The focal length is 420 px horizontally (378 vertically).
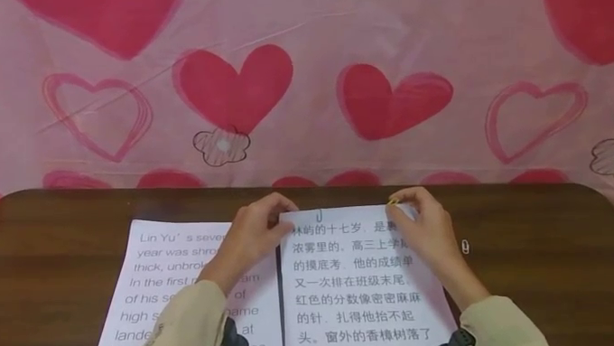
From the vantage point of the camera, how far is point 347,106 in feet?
1.995

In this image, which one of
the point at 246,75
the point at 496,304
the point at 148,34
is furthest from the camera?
the point at 246,75

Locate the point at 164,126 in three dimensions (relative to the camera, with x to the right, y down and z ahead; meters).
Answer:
(-0.208, -0.075, 0.605)

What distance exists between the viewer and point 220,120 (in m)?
0.607

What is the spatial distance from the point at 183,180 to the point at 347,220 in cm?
28.9

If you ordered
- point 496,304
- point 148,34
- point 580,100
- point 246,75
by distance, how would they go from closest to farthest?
1. point 496,304
2. point 148,34
3. point 246,75
4. point 580,100

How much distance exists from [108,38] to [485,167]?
59.9cm

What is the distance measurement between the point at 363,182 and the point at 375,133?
11.9 centimetres

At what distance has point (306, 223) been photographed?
0.578 m

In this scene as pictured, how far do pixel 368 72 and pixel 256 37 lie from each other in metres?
0.157

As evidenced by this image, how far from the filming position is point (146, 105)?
0.576 m

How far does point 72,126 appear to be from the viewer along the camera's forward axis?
1.987ft

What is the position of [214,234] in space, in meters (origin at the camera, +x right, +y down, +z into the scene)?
(-0.139, 0.103, 0.616)

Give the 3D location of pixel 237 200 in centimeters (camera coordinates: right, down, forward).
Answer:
(-11.9, 5.1, 70.4)

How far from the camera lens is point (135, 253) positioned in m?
0.576

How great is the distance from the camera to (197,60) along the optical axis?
53.5cm

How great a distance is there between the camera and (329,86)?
585mm

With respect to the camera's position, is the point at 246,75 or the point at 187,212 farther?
the point at 187,212

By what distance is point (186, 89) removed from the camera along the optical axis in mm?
565

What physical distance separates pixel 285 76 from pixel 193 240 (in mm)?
291

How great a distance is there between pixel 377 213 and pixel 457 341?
20.7 centimetres

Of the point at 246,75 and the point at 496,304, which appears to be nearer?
the point at 496,304

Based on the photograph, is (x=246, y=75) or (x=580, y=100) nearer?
(x=246, y=75)
